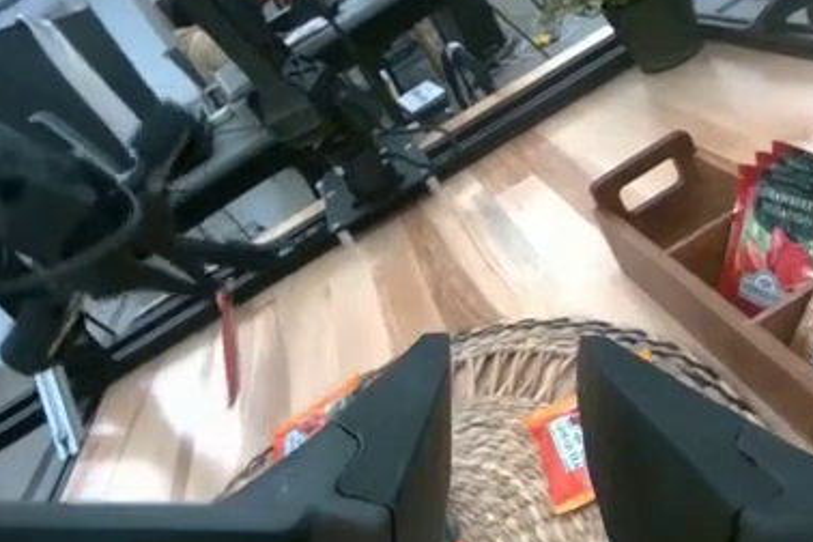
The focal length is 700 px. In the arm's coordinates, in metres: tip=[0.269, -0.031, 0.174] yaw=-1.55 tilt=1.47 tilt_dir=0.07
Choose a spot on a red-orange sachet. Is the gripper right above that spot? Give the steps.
Red-orange sachet: at (553, 424)
Where the gripper would land: below the image
Gap right in the image: about -0.042 m
Gap up in the image: about 0.185 m
Image right, in the arm's axes = (cos(yaw), sin(yaw)) = (cos(-1.55), sin(-1.55)) = (0.021, -1.000)
Image up, in the arm's axes = (-sin(yaw), cos(yaw)) = (1.000, 0.021)
Move = gap right * image right + gap up * image up = -0.042 * (0.021, -1.000) + 0.185 * (1.000, 0.021) = (0.184, 0.046) m
Goal = tip + move = (0.269, -0.031) + (0.184, 0.046) = (0.453, 0.015) m
Distance to move = sqrt(0.184^2 + 0.046^2) = 0.190 m
Lined up (within 0.02 m)? 0.190 >= 0.02, so no
